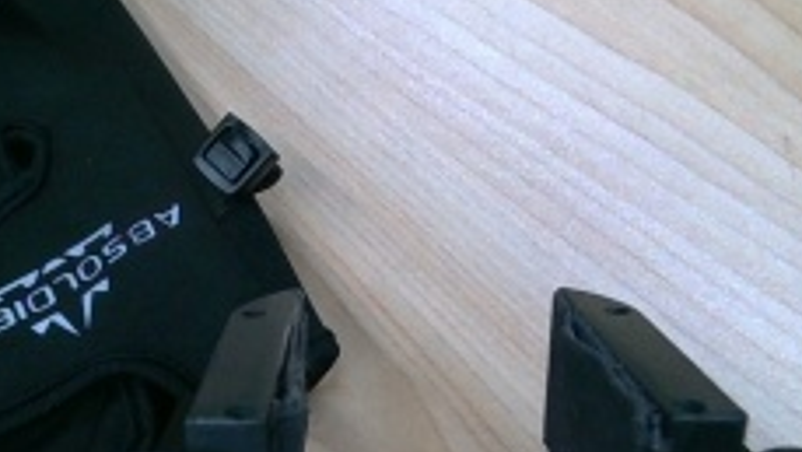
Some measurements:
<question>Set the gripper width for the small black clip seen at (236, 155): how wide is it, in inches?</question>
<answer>0.6 in</answer>
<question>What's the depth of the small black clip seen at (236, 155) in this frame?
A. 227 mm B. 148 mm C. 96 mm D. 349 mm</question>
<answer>B.</answer>
